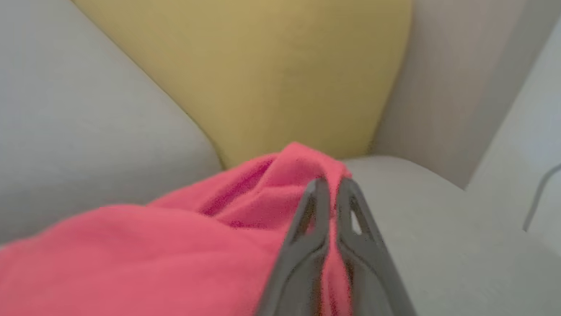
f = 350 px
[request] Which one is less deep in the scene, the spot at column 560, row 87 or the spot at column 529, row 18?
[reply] the spot at column 529, row 18
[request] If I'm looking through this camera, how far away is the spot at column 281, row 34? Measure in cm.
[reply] around 50.4 centimetres
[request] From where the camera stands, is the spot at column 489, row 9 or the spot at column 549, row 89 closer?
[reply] the spot at column 489, row 9
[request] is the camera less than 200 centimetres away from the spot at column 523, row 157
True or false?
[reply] true
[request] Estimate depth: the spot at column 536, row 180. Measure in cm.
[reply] around 74.4 centimetres
